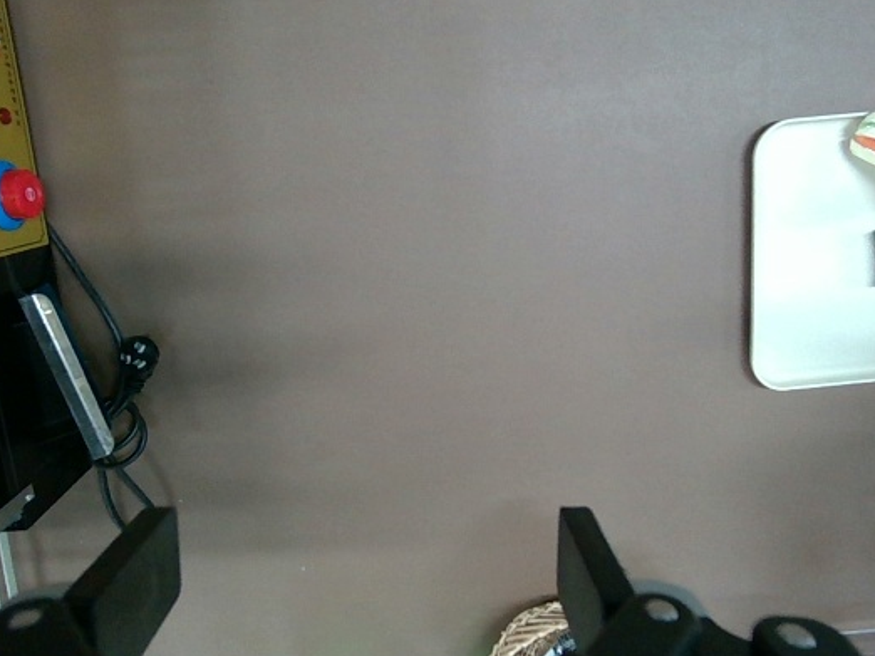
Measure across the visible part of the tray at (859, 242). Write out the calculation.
Physical span ≈ 25.0 cm
Edge pixels: (859, 114), (859, 381)
Apparent span = 381 - 114 = 267 px
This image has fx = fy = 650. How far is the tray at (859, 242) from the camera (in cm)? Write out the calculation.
Depth = focal length × physical span / apparent span = 650 × 25.0 / 267 = 60.9 cm
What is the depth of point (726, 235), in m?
0.593
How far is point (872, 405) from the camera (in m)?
0.628
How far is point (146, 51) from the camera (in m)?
0.553
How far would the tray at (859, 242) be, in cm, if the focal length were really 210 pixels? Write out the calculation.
Depth = focal length × physical span / apparent span = 210 × 25.0 / 267 = 19.7 cm
